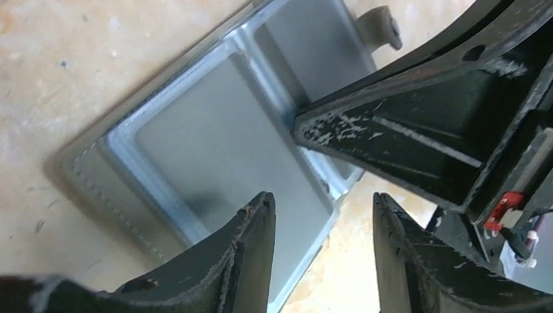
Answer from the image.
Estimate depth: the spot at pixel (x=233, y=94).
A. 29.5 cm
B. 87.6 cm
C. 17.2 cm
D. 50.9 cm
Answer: C. 17.2 cm
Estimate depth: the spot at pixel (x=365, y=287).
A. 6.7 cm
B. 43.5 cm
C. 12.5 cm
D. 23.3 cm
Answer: D. 23.3 cm
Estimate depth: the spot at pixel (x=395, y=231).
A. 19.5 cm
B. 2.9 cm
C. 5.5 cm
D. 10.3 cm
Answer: D. 10.3 cm
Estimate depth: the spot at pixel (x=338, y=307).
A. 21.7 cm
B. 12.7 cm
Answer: A. 21.7 cm
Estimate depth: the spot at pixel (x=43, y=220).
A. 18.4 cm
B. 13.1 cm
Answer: B. 13.1 cm
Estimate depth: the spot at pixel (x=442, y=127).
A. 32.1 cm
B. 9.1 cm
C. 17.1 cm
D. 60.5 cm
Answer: C. 17.1 cm
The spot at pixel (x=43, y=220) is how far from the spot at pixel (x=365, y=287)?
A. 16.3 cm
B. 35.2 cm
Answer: A. 16.3 cm
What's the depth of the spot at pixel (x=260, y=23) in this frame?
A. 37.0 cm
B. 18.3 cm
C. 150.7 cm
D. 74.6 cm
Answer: B. 18.3 cm
